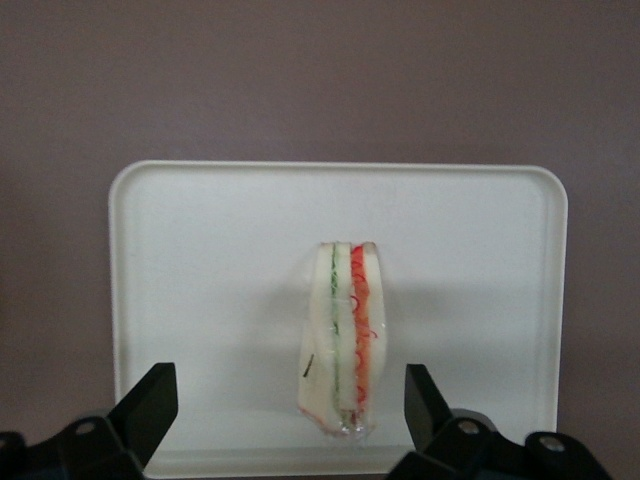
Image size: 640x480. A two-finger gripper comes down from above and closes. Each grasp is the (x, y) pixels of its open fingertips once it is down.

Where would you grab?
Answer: [[296, 369], [387, 392]]

